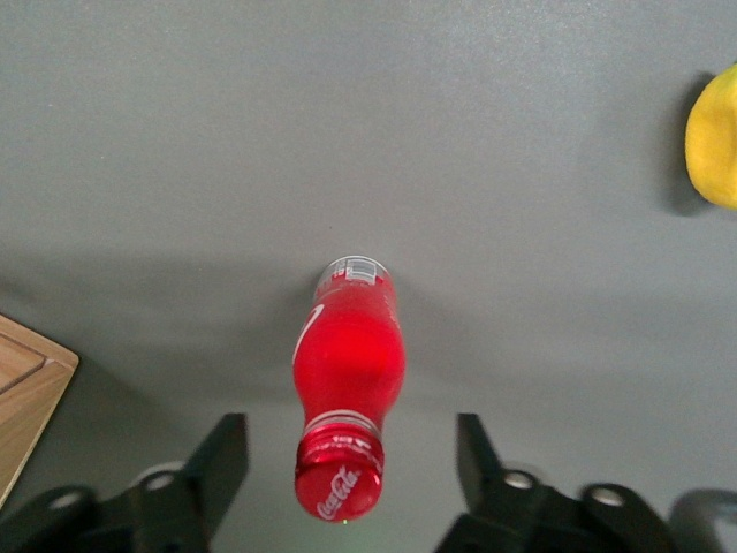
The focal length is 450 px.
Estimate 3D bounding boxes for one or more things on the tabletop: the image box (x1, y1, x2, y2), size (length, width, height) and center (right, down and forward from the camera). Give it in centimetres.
red coca-cola bottle: [294, 256, 405, 522], [4.4, 3.8, 18.2], [-1.0, 2.4, 21.3] cm

